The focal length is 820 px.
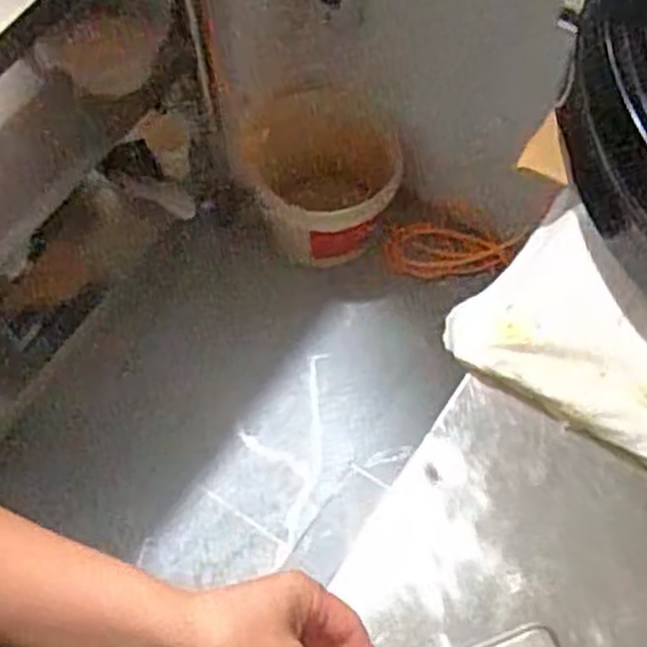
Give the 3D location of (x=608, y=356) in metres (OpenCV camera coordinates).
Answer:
(0.196, 0.024, 0.588)

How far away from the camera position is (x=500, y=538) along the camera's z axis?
556 mm

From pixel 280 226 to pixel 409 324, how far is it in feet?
0.916

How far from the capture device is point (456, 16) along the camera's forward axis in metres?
1.156

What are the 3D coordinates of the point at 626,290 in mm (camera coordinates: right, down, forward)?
(214, -21, 606)

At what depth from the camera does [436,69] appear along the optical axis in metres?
1.238

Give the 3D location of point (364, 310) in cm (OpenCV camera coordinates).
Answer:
(6.7, -1.9, 144.6)

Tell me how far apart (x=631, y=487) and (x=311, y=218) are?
2.827 feet

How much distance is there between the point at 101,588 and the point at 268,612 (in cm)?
8.2

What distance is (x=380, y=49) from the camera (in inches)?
48.13

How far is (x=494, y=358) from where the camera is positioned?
59.2cm

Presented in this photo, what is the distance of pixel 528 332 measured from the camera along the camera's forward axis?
0.596 metres

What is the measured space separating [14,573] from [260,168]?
1073 mm

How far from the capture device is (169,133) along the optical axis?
1305mm

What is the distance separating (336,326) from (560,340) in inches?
33.64

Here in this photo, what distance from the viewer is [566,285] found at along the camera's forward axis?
60.9cm

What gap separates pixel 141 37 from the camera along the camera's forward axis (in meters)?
1.020

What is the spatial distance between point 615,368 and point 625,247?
9.0 cm
